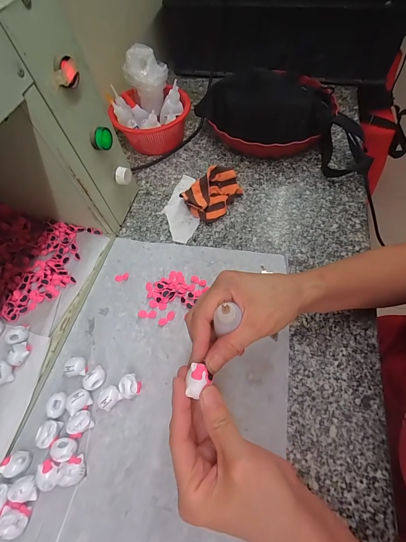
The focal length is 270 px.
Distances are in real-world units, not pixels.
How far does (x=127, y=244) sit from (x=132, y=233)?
0.022m

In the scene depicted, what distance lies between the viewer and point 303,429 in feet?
1.013

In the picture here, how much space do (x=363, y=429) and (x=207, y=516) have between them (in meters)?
0.205

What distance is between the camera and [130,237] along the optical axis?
0.447 meters

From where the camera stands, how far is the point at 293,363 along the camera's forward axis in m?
0.339

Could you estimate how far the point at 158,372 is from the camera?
0.347 m

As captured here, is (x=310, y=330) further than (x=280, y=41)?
No

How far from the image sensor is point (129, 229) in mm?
455

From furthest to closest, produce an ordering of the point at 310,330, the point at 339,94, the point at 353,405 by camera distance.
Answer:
1. the point at 339,94
2. the point at 310,330
3. the point at 353,405

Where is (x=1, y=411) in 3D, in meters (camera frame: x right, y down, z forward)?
(-0.224, 0.155, 0.329)

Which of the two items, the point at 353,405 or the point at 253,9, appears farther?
the point at 253,9

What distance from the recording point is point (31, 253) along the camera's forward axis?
422 millimetres

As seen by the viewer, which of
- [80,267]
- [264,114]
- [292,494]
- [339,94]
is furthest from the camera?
[339,94]

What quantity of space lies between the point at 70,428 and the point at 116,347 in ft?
0.305

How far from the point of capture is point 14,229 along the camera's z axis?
43.5 centimetres

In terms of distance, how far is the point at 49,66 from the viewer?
257 millimetres

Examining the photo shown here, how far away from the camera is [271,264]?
401 millimetres

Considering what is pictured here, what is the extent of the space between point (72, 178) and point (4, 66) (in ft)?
0.402

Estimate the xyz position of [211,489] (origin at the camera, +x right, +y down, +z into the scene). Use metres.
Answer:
(0.006, 0.145, 0.194)

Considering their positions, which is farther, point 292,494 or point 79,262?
point 79,262

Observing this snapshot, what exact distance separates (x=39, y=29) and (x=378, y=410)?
0.516m

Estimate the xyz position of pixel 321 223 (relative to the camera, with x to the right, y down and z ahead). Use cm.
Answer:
(19.3, -7.8, 42.7)

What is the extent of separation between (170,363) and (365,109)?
1.058 meters
